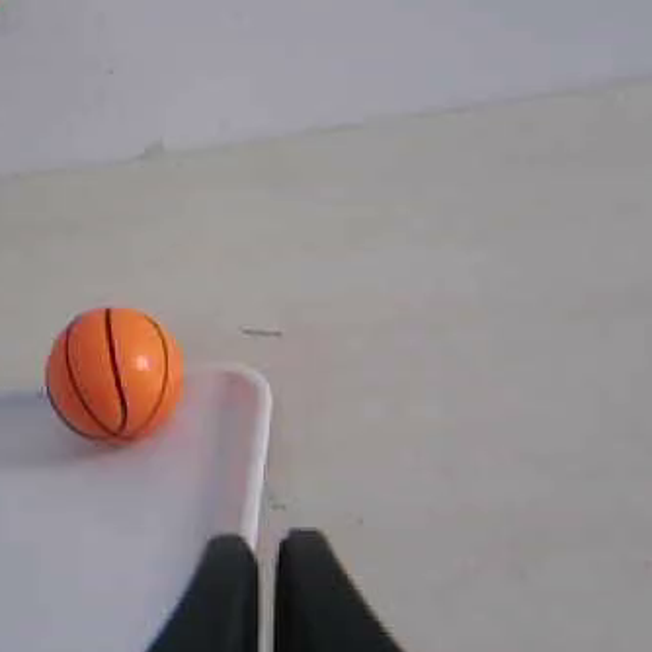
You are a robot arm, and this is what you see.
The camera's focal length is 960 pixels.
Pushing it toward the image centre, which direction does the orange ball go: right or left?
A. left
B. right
B. right
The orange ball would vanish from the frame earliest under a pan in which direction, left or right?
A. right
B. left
A. right
